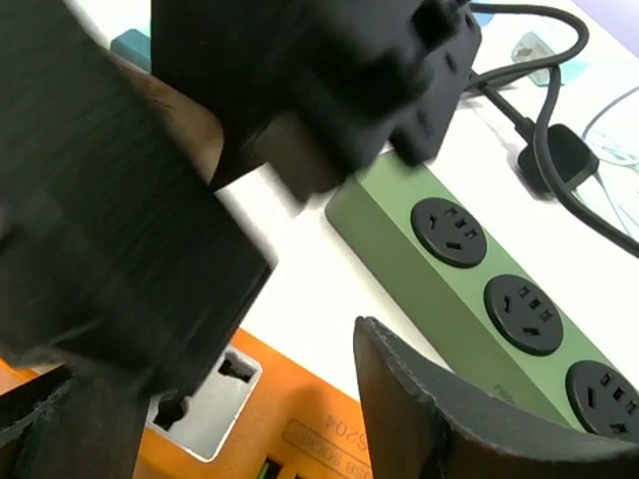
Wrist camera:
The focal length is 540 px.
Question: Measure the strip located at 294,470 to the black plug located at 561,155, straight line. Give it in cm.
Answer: About 25.4 cm, straight-line.

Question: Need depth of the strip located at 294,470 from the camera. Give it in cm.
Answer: Somewhere near 14.1 cm.

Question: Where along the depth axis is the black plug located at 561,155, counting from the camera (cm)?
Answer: I'd say 31.7 cm.

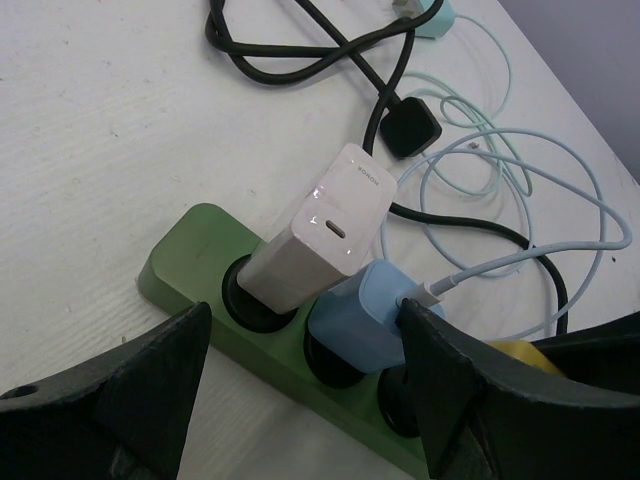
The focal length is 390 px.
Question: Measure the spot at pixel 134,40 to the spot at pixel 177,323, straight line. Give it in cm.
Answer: About 18.7 cm, straight-line.

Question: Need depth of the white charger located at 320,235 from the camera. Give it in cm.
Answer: Somewhere near 13.0 cm.

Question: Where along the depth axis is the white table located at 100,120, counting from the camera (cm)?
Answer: I'd say 19.6 cm.

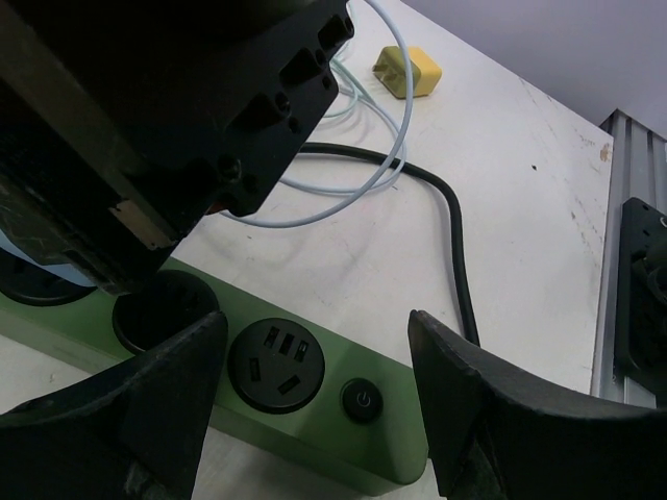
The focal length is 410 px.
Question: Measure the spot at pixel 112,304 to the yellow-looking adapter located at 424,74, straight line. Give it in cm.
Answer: About 30.2 cm, straight-line.

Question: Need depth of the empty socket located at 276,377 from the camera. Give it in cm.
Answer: Somewhere near 14.7 cm.

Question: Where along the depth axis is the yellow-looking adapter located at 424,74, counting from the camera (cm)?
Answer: I'd say 34.2 cm.

